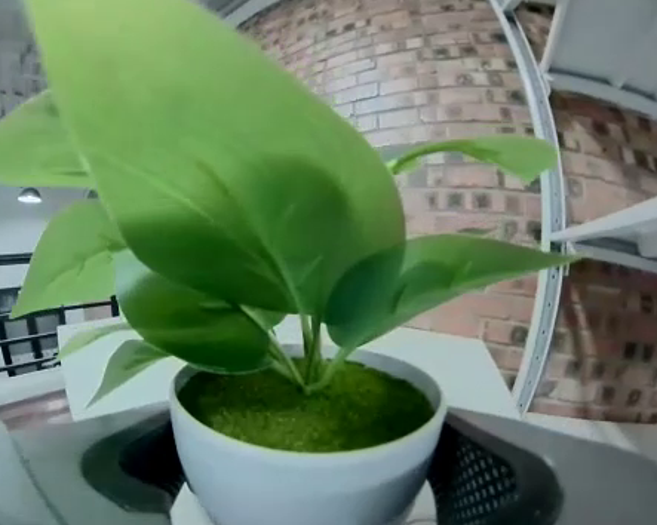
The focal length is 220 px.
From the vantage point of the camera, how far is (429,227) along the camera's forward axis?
539 mm

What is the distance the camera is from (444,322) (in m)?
0.51

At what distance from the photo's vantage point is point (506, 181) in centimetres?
45.7

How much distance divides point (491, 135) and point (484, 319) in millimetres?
452

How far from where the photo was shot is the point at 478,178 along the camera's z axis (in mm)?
488

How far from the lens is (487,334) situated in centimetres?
45.9

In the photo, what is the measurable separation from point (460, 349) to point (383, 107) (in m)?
0.67

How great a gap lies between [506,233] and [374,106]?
502 mm

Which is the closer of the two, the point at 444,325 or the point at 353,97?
the point at 444,325

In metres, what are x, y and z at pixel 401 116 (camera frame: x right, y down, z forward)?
(0.206, -0.413, 0.577)

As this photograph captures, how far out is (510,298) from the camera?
44.2 cm

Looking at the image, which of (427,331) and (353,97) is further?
(353,97)

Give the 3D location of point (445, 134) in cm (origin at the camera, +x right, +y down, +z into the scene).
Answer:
(30.4, -33.8, 52.4)

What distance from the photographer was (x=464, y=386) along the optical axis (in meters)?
0.27

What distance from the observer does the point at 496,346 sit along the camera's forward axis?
0.45 meters

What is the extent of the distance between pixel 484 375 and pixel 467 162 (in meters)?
0.48

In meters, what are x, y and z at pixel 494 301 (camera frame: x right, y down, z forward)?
(0.390, 0.081, 0.459)

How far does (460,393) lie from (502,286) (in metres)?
0.33

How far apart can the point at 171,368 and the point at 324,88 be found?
901 millimetres

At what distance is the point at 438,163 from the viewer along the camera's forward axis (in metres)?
0.53

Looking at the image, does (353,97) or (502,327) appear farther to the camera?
(353,97)
